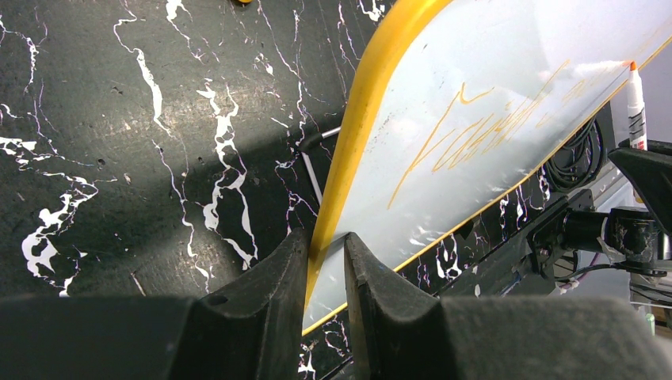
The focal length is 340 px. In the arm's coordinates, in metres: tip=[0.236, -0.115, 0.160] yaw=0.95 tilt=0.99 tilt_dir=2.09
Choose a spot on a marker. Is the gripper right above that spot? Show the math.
Marker: pixel (633, 86)
Spot straight below the gripper: (324, 234)
Gap right in the picture ~ 0.253 m
Gap up in the picture ~ 0.098 m
Picture right, in the arm's axes = (cos(yaw), sin(yaw)) = (cos(0.95), sin(0.95)) = (0.582, 0.813)
Picture up, in the arm's axes = (-sin(yaw), cos(yaw)) = (-0.813, 0.582)
Move = gap right * picture right + gap up * picture up = 0.253 * (0.582, 0.813) + 0.098 * (-0.813, 0.582) = (0.068, 0.263) m
New position = tip + move = (0.236, -0.115) + (0.068, 0.263) = (0.304, 0.148) m
Length of the move = sqrt(0.068**2 + 0.263**2) = 0.272 m
Lined up (within 0.02 m)? 0.272 >= 0.02, so no
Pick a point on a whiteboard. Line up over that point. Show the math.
Whiteboard: pixel (509, 70)
Spot straight below the gripper: (324, 234)
Gap right in the picture ~ 0.044 m
Gap up in the picture ~ 0.064 m
Picture right, in the arm's axes = (cos(yaw), sin(yaw)) = (cos(0.95), sin(0.95)) = (0.582, 0.813)
Picture up, in the arm's axes = (-sin(yaw), cos(yaw)) = (-0.813, 0.582)
Move = gap right * picture right + gap up * picture up = 0.044 * (0.582, 0.813) + 0.064 * (-0.813, 0.582) = (-0.026, 0.073) m
New position = tip + move = (0.236, -0.115) + (-0.026, 0.073) = (0.210, -0.042) m
Length of the move = sqrt((-0.026)**2 + 0.073**2) = 0.077 m
Lined up already (within 0.02 m)? 0.077 >= 0.02, so no
